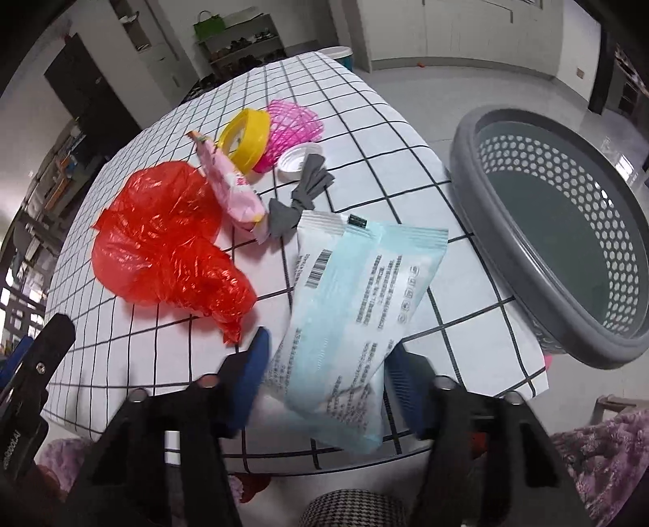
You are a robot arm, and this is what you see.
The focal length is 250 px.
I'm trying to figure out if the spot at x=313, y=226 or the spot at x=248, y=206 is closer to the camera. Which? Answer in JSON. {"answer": "spot at x=313, y=226"}
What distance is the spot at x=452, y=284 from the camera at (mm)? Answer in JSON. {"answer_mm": 127}
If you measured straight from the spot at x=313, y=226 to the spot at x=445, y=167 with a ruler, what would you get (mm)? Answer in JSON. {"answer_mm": 126}
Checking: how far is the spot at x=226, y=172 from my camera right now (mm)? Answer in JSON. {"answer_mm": 151}
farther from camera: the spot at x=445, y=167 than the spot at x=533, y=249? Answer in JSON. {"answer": true}
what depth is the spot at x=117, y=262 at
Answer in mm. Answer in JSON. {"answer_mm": 119}
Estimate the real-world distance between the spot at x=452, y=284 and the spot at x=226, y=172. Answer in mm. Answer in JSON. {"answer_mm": 160}
